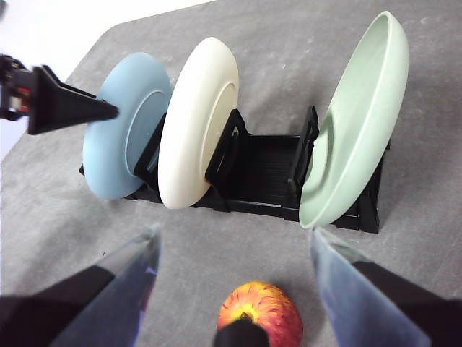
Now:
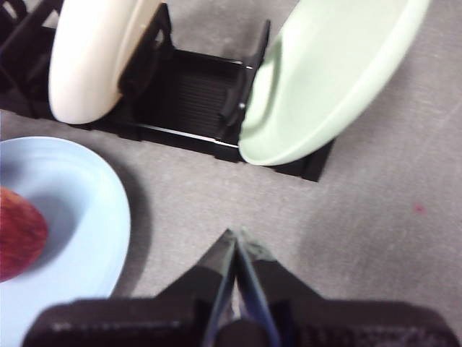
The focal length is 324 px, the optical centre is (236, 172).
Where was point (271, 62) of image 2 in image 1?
[325, 132]
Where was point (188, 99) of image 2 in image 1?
[263, 173]
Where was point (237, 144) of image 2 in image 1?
[298, 207]
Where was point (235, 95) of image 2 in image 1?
[297, 164]
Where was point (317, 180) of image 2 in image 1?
[377, 231]
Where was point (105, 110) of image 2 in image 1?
[198, 196]
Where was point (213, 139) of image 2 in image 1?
[280, 205]
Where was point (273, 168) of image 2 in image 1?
[332, 224]
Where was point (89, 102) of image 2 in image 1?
[185, 195]
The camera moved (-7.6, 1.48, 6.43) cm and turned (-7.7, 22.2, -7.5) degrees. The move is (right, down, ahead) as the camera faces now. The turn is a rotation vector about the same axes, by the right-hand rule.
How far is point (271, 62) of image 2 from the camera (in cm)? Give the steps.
Same point in image 1: (325, 132)
Lens distortion: small
Without the rotation = (325, 132) rotated by (7.7, -22.2, 7.5) degrees = (205, 92)
Parallax in x = 205 - 271 = -66 px
Pixels from centre = 205 - 236 = -31 px
Depth = (focal length * move right - pixels from centre * move ahead) / parallax = (324 * (-7.6) - (-31) * 6.43) / (-66) = (-2462.4 - (-199.33)) / (-66) = -2263.07 / (-66) = 34.3 cm
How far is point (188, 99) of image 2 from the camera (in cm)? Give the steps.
Same point in image 1: (263, 173)
Lens distortion: small
Without the rotation = (263, 173) rotated by (7.7, -22.2, 7.5) degrees = (137, 123)
Parallax in x = 137 - 188 = -51 px
Pixels from centre = 137 - 236 = -99 px
Depth = (focal length * move right - pixels from centre * move ahead) / parallax = (324 * (-7.6) - (-99) * 6.43) / (-51) = (-2462.4 - (-636.57)) / (-51) = -1825.83 / (-51) = 35.8 cm
